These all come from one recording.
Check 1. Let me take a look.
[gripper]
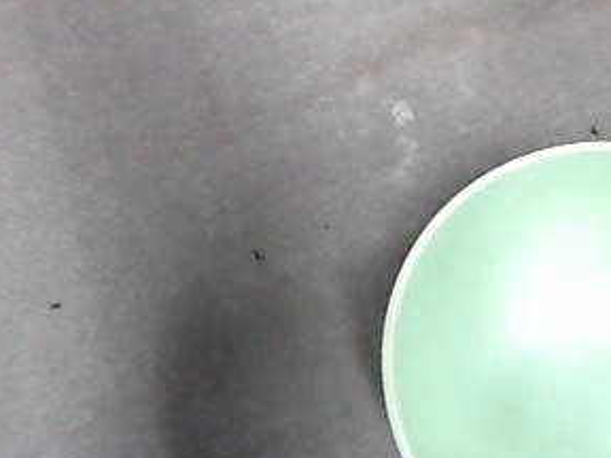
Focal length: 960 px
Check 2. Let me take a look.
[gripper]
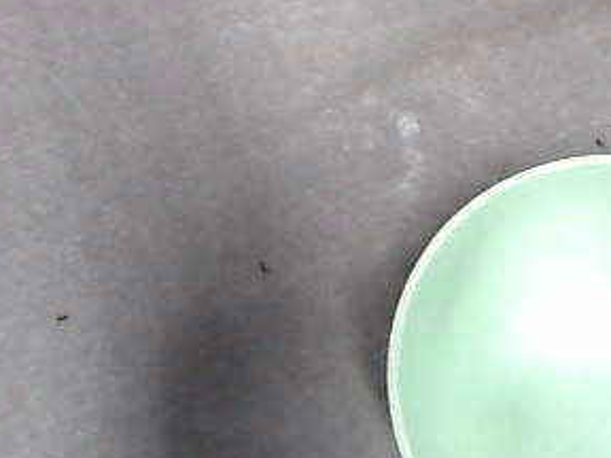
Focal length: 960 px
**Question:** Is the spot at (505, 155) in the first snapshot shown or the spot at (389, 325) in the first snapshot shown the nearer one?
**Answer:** The spot at (389, 325) in the first snapshot shown.

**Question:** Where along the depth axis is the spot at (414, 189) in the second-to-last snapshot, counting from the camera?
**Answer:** 39.0 centimeters.

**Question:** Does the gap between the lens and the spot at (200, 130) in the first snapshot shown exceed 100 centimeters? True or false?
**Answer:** False.

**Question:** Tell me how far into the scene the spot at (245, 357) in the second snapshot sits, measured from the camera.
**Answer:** 36.6 centimeters.

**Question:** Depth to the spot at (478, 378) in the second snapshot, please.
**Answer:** 33.4 centimeters.

